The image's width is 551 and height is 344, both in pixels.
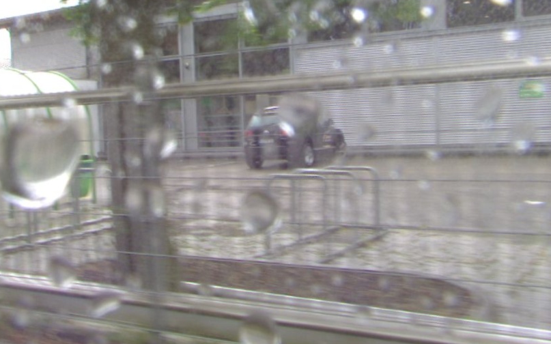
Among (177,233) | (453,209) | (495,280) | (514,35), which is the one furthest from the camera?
(514,35)

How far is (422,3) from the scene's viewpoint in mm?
5361

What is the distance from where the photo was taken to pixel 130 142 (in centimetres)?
397

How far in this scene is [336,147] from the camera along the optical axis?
306cm

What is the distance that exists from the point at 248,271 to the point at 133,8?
280cm

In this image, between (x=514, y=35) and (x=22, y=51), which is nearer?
(x=514, y=35)

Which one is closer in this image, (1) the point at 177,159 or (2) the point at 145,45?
(1) the point at 177,159

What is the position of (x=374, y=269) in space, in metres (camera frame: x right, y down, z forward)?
(0.96, 0.92, 6.74)

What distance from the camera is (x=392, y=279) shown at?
568 centimetres

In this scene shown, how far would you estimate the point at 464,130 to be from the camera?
290 centimetres

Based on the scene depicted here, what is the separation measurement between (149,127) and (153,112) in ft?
0.27

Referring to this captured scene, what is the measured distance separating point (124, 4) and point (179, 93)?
102cm

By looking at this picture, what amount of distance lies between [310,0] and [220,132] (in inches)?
73.2

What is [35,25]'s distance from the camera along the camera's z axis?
103 feet

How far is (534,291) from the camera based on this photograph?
5.81 meters

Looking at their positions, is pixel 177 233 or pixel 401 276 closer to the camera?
pixel 177 233

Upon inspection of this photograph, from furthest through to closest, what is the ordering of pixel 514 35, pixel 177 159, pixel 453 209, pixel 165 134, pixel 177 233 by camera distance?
pixel 514 35 > pixel 165 134 > pixel 177 233 > pixel 177 159 > pixel 453 209

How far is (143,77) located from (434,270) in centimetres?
410

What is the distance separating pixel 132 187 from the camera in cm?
416

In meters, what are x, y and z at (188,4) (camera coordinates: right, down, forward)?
(-0.76, -1.41, 5.81)

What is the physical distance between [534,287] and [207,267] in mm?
2860

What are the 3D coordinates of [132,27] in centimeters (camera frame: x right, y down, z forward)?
(-92, -89, 422)

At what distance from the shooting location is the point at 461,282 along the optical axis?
5.36 meters
